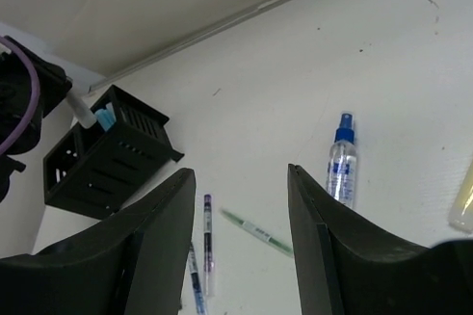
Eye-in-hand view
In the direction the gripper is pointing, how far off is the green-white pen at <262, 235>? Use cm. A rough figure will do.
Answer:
Approximately 12 cm.
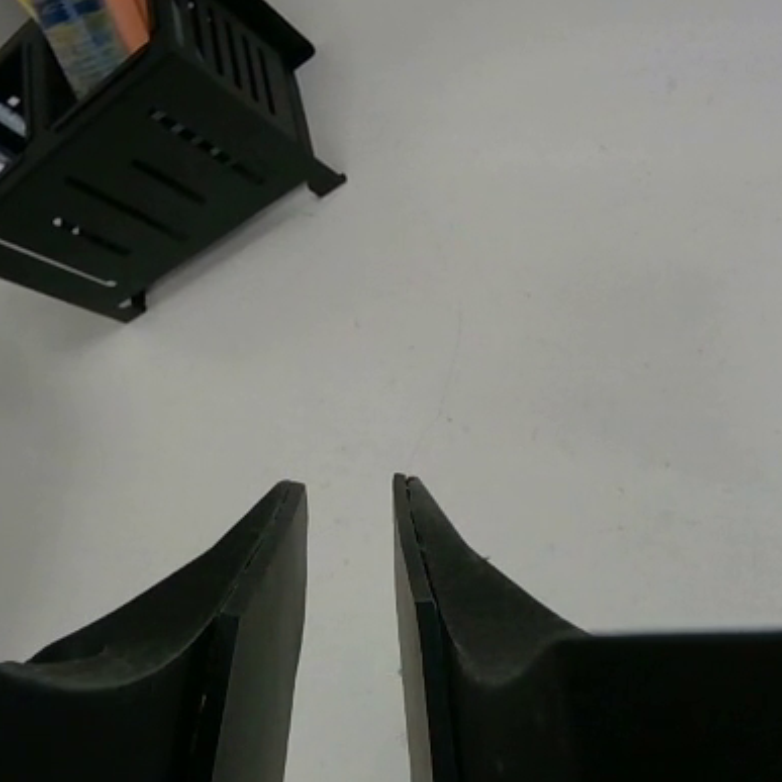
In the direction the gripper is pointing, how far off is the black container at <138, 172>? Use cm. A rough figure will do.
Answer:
Approximately 26 cm.
